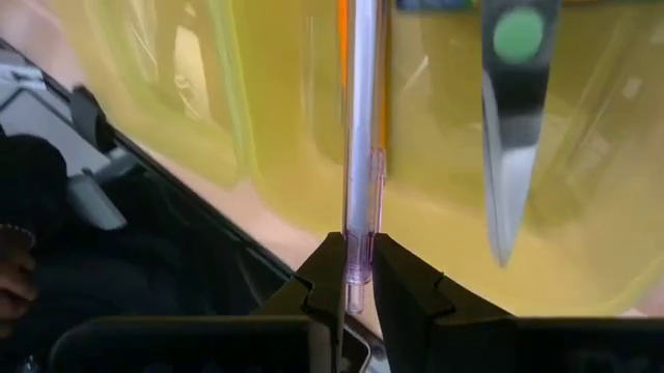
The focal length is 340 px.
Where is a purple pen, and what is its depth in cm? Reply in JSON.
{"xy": [367, 25], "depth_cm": 7.7}
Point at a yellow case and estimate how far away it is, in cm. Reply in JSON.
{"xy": [584, 267], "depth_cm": 13.2}
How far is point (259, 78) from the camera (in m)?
0.146
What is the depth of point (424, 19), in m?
0.108
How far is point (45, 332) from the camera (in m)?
0.466
